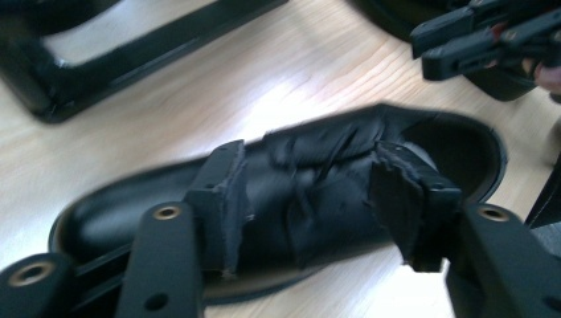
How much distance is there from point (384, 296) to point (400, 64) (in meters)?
0.247

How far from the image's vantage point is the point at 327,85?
11.33 inches

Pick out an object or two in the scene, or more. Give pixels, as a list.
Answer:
- black shoe (311, 179)

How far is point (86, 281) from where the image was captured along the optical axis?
0.063 m

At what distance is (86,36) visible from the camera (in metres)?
0.235

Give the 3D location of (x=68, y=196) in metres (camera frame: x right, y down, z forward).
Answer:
(-0.143, 0.026, 0.192)

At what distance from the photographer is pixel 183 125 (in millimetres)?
232

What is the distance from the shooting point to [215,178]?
7.9 centimetres

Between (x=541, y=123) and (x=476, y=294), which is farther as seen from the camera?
(x=541, y=123)

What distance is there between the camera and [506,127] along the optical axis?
0.343m

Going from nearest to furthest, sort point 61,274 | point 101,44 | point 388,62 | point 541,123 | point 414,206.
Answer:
point 61,274
point 414,206
point 101,44
point 388,62
point 541,123

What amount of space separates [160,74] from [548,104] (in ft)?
1.598

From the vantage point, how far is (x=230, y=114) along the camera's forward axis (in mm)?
247

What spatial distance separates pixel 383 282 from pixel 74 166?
25.0cm

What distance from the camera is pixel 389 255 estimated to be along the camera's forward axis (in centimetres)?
24.2

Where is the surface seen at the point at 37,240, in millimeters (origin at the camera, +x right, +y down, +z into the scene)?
(-152, 52, 179)

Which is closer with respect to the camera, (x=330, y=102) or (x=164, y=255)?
(x=164, y=255)

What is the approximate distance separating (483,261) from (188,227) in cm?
6.3
